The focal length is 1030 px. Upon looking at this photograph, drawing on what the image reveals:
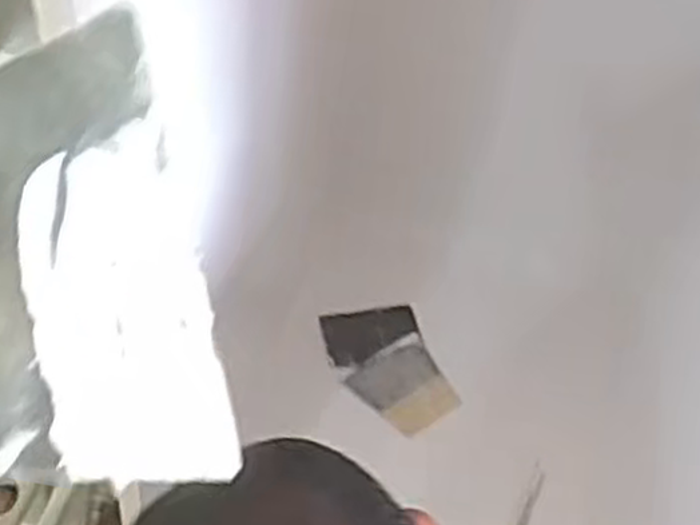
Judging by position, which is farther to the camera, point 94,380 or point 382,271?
point 382,271

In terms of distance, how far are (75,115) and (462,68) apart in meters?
0.85

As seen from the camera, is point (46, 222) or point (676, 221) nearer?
point (46, 222)

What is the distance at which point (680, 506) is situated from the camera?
100.9 cm

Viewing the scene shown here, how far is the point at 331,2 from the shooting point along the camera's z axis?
1.06 metres

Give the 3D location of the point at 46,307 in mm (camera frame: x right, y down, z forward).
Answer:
(-69, 10, 233)

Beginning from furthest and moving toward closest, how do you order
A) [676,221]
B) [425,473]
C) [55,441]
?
[425,473]
[676,221]
[55,441]

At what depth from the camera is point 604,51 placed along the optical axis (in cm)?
97.7

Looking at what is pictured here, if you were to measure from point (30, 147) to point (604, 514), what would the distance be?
0.93 m

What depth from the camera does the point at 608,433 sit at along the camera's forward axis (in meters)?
1.06

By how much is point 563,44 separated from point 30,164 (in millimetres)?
830

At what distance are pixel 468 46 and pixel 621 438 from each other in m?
0.42

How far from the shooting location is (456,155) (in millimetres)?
1102

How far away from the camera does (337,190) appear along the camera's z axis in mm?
1161

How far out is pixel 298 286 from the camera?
3.889 feet

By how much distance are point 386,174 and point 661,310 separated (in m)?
0.32

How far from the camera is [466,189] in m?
1.11

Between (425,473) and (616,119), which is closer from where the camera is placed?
(616,119)

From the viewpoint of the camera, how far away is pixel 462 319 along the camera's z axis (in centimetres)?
114.4

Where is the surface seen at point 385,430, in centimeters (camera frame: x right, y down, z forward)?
(3.9, 18.5, 113.9)

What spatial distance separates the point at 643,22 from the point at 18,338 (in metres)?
0.82

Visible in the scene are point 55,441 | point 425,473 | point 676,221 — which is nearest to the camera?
point 55,441

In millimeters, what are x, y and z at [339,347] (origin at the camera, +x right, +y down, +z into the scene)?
(-12, 98, 1185)
